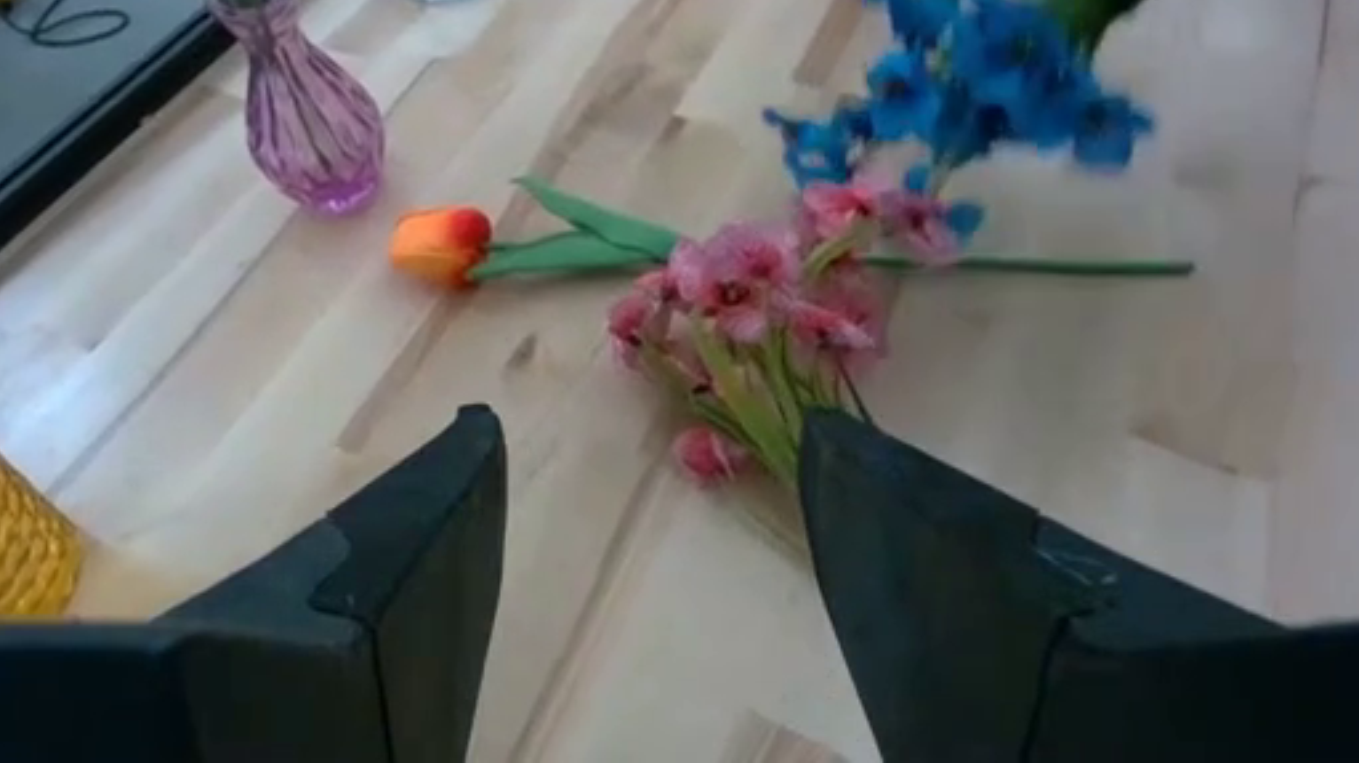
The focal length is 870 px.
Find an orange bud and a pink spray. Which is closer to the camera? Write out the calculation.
Orange bud: pixel (442, 243), depth: about 36.4 cm
Pink spray: pixel (743, 325), depth: about 28.1 cm
Depths: 28.1 < 36.4
Closer: pink spray
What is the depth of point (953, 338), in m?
0.331
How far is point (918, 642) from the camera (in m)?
0.076
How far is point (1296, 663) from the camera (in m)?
0.041
